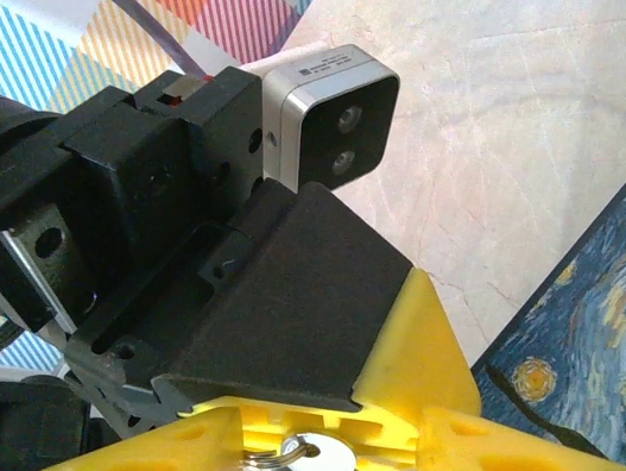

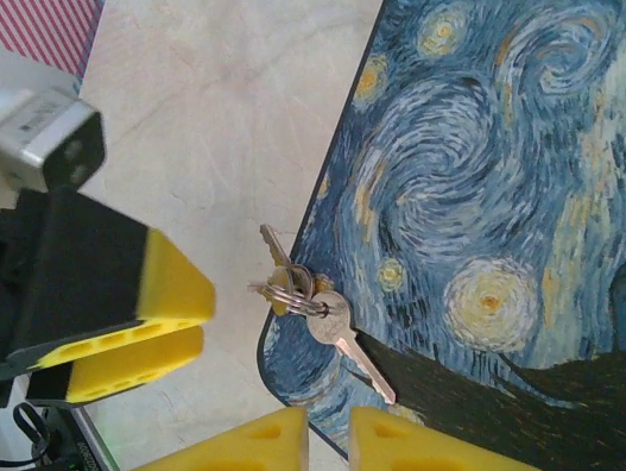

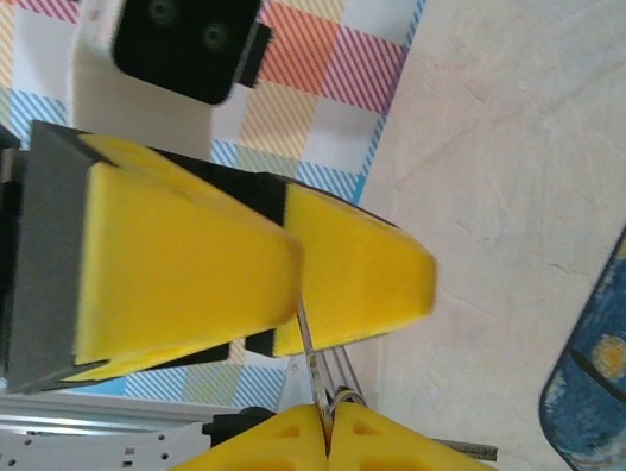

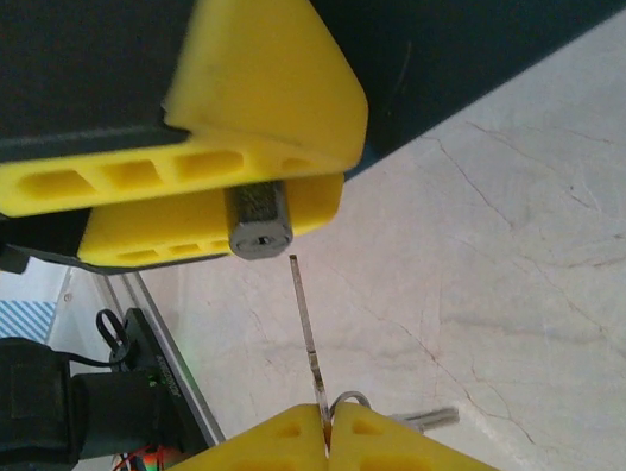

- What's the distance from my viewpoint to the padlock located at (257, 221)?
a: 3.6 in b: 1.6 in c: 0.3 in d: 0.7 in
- a: 3.6 in
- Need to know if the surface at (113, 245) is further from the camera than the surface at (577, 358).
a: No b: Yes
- a: No
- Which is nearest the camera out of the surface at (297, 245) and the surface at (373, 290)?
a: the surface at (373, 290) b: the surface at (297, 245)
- a: the surface at (373, 290)
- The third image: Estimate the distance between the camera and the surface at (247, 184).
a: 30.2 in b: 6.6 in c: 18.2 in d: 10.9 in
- b: 6.6 in
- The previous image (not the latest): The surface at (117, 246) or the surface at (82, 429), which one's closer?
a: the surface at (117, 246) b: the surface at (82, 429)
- a: the surface at (117, 246)
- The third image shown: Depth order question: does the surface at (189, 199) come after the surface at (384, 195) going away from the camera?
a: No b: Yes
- a: No
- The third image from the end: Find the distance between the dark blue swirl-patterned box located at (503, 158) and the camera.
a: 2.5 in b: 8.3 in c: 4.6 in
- c: 4.6 in
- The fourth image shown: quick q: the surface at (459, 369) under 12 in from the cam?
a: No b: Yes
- b: Yes
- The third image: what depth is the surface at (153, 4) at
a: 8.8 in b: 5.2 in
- b: 5.2 in
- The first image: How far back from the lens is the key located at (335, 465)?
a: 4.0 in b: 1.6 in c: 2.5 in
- a: 4.0 in
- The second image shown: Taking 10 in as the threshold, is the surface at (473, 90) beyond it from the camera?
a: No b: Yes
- a: No
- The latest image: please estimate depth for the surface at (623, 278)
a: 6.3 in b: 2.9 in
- a: 6.3 in
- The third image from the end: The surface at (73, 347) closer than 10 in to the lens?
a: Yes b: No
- a: Yes
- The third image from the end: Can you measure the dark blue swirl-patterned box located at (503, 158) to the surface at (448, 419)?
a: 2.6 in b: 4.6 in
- a: 2.6 in
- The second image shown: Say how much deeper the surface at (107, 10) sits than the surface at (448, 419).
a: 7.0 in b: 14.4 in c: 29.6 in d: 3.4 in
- b: 14.4 in
